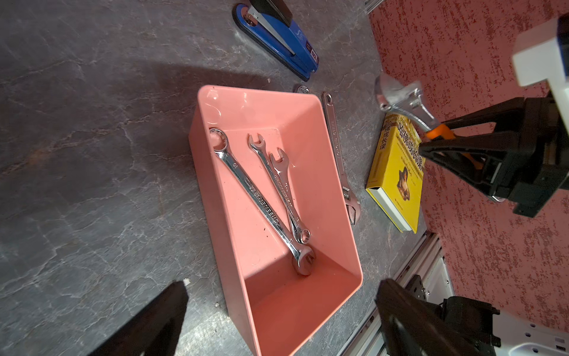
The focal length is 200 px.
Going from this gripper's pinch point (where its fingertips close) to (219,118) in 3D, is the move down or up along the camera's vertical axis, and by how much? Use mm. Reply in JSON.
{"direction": "up", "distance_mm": 111}

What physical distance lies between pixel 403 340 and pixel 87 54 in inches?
12.35

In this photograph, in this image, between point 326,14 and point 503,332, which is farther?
point 326,14

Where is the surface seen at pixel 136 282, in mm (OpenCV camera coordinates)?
(-137, 94, 187)

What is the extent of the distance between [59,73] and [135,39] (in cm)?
7.8

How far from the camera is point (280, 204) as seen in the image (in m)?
0.30

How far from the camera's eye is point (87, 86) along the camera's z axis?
188 mm

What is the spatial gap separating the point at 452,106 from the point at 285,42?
0.53 meters

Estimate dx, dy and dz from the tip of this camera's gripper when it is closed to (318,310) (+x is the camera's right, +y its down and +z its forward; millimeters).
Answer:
(39, 88, 124)

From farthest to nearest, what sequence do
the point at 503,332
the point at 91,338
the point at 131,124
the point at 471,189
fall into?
1. the point at 471,189
2. the point at 503,332
3. the point at 131,124
4. the point at 91,338

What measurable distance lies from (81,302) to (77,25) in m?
0.24

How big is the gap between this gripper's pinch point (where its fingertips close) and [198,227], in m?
0.16

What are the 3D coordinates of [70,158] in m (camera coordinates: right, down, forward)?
(-0.186, -0.015, 0.174)

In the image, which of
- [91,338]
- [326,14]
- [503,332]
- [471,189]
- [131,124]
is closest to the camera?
[91,338]

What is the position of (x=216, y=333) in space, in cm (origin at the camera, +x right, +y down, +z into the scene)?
(-7.3, 16.3, 22.0)

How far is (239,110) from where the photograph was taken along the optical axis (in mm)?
222

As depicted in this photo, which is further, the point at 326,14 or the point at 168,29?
the point at 326,14

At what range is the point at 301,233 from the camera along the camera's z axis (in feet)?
0.97

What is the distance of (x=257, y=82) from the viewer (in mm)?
312

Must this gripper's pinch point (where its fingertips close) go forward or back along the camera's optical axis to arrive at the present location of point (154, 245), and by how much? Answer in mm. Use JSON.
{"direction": "forward", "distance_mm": 105}

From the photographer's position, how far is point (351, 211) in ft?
1.25

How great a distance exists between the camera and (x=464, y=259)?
24.13 inches

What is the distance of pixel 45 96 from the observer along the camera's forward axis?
0.17 metres

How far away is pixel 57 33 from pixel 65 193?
138mm

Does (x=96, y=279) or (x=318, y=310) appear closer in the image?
(x=96, y=279)

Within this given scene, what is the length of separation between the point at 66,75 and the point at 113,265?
0.17m

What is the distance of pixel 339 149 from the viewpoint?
0.39 meters
